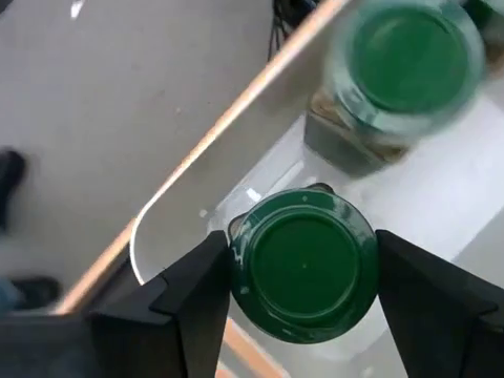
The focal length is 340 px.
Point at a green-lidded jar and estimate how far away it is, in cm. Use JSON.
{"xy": [299, 266], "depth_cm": 9.2}
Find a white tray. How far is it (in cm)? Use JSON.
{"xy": [497, 169], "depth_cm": 19.4}
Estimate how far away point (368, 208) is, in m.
0.199
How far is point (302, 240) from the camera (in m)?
0.092
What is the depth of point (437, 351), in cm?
7.0
